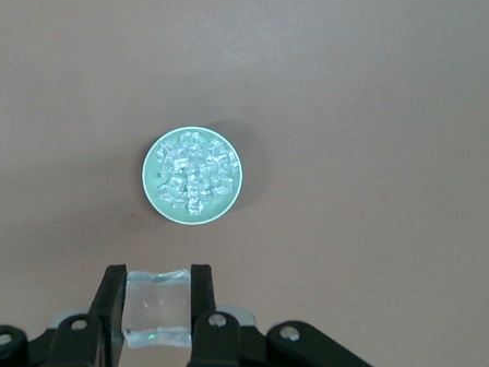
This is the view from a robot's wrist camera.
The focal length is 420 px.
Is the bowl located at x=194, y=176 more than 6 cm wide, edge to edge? yes
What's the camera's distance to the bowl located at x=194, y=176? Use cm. It's roughly 58.7 cm from the lens.
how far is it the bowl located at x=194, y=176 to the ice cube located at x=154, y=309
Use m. They're about 0.443 m apart.
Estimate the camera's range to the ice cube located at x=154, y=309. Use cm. Approximately 14.5 cm.
